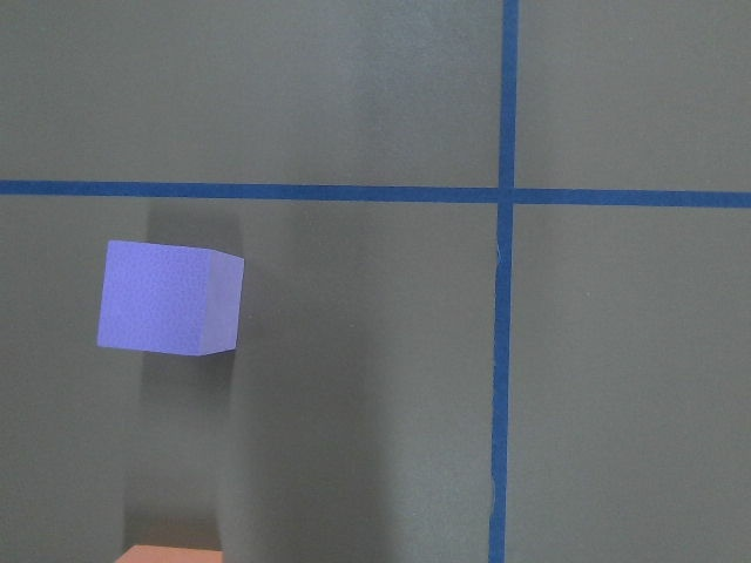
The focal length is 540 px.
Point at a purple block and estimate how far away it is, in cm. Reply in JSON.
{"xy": [170, 298], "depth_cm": 30.3}
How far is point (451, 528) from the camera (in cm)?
34.7
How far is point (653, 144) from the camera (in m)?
0.347
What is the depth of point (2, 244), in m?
0.374
